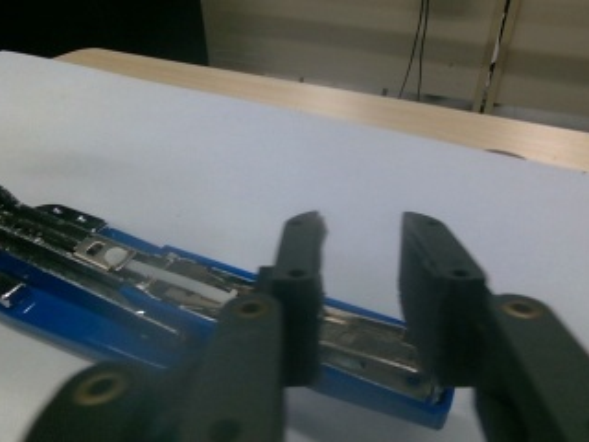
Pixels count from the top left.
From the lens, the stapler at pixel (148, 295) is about 143mm away.
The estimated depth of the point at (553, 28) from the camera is 1055mm.
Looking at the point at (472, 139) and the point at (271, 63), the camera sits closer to the point at (472, 139).
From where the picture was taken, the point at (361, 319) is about 108mm away.
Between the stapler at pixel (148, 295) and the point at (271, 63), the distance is 1473mm.
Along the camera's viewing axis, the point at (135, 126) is 314mm out.
